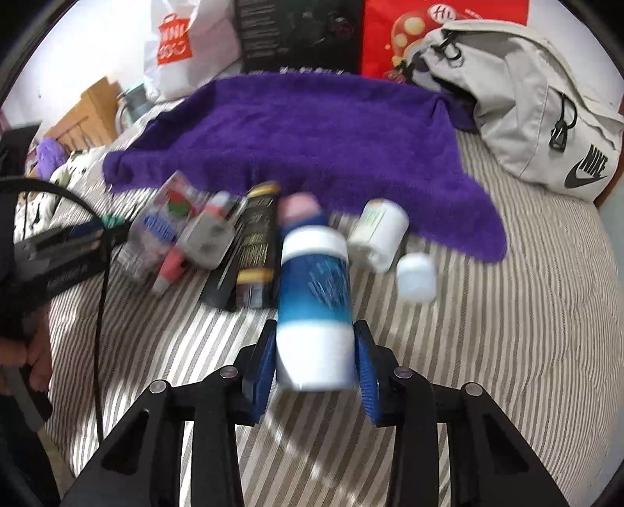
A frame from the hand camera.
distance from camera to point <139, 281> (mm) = 144
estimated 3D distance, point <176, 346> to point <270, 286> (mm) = 71
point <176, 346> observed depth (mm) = 121
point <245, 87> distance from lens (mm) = 264
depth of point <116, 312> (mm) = 131
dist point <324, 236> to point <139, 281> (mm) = 142
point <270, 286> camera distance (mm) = 126
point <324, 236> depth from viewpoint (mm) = 116
